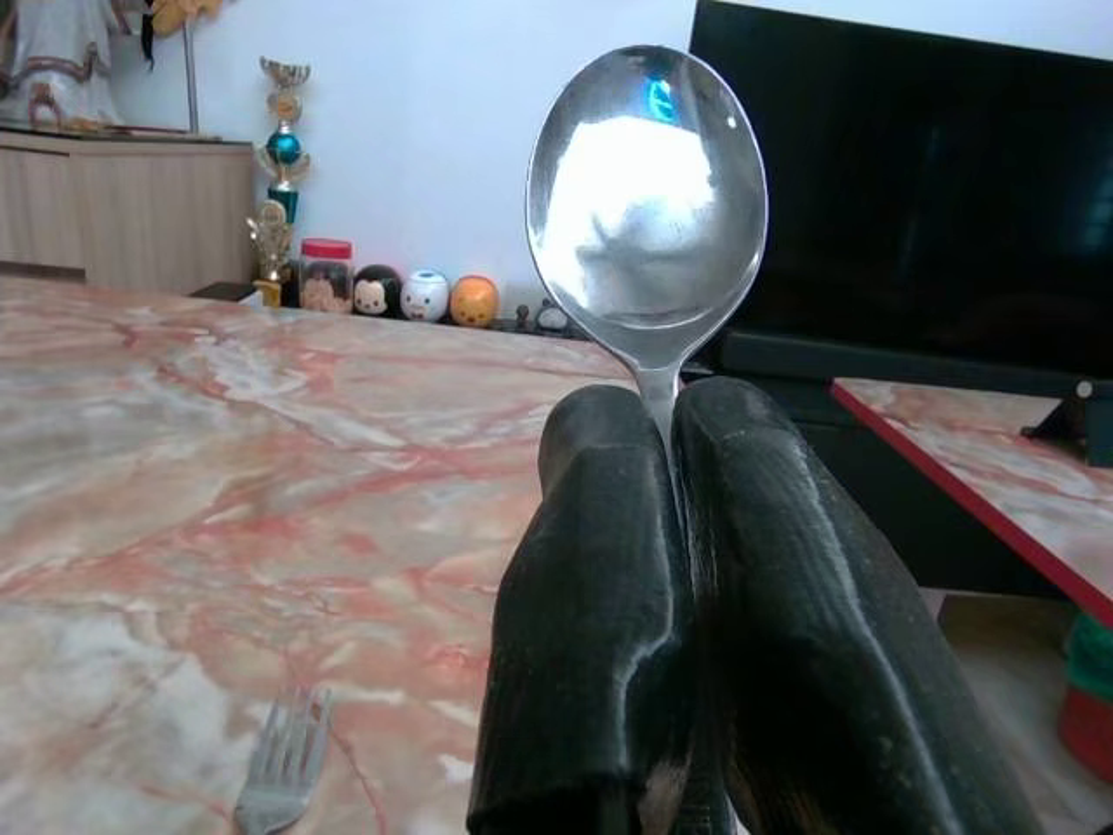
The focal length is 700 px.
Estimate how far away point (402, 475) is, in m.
0.48
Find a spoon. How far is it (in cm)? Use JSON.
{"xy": [647, 192], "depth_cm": 11.4}
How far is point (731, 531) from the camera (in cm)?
6.5
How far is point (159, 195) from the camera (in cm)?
111.2
